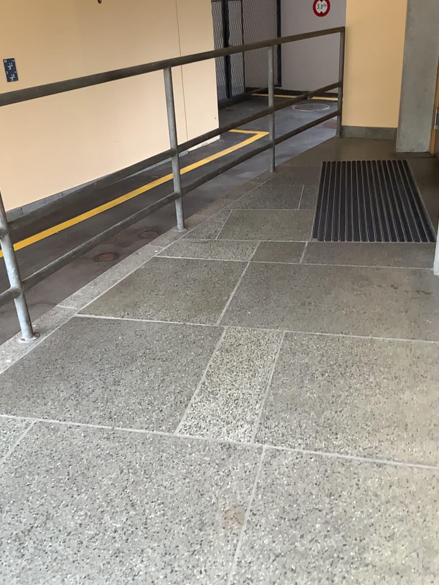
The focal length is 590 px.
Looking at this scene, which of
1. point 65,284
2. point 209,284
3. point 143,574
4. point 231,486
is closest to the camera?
point 143,574

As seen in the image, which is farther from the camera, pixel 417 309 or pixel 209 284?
pixel 209 284

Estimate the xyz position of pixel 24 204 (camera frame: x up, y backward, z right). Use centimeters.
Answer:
(35, -232, -77)

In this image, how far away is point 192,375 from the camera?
6.94 feet

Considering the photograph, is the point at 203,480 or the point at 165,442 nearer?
the point at 203,480

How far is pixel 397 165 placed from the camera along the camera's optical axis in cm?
453

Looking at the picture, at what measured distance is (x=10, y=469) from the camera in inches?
67.8

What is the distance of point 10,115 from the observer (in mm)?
2184

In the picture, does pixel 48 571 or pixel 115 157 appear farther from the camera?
pixel 115 157

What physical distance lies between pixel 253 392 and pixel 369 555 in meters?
0.72

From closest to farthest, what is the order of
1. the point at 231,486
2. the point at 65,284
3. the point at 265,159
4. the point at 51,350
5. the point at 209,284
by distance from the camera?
the point at 231,486, the point at 51,350, the point at 65,284, the point at 209,284, the point at 265,159

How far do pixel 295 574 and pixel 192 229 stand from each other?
2385 mm

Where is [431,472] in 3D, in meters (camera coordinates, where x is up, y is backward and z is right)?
(-0.49, -1.61, 0.58)

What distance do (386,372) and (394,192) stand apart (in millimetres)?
2176

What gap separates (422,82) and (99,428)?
12.6 ft

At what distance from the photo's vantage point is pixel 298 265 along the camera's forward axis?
294 centimetres

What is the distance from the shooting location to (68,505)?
5.19ft

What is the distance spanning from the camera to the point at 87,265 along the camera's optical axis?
2.68 metres

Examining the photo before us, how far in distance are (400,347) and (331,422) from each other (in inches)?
20.6

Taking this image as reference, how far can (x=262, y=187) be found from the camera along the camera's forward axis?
414 centimetres

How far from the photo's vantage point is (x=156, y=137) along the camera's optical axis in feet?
10.2

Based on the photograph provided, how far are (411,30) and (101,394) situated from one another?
3.81 meters

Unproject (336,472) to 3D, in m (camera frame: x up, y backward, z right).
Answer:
(-0.50, -1.63, 0.33)
